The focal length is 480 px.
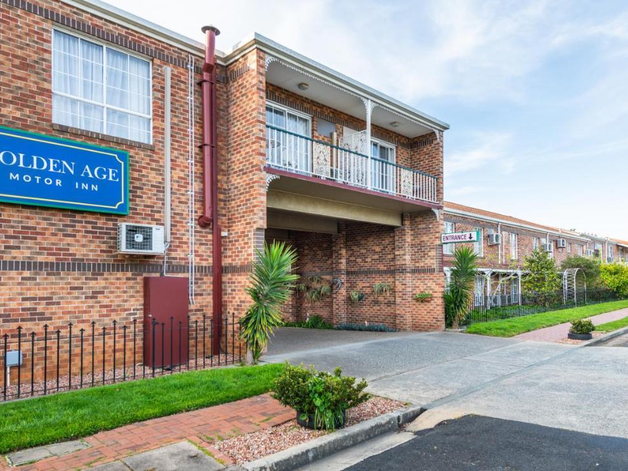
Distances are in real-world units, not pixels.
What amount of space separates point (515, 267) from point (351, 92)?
19.7 meters

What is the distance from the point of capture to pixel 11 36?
7976mm

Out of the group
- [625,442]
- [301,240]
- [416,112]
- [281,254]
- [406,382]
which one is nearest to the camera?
[625,442]

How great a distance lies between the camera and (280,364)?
8834 mm

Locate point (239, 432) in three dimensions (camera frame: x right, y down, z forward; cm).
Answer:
(-81, 216, 536)

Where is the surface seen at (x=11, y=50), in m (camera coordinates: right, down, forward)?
(-4.80, -2.96, 7.96)

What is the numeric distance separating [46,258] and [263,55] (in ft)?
18.8

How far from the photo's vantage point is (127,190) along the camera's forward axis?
8.99 metres

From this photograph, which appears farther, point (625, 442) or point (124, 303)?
point (124, 303)

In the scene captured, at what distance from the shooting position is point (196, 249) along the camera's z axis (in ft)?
33.0

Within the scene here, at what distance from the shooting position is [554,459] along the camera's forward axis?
4.51 m

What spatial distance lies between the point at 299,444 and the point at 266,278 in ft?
14.4

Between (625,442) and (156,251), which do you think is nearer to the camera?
(625,442)

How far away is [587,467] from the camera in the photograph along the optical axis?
4.28 meters

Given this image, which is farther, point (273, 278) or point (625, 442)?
point (273, 278)

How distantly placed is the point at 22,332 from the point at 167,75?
539 centimetres

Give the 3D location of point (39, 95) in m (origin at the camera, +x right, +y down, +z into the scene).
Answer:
(-4.53, -2.32, 8.23)

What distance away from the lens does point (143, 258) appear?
9243mm

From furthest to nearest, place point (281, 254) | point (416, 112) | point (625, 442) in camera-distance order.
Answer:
point (416, 112), point (281, 254), point (625, 442)

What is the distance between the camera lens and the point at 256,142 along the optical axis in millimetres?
10002

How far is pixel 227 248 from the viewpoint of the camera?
1049 centimetres

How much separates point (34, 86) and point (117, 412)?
18.3 feet

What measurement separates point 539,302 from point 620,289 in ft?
35.2
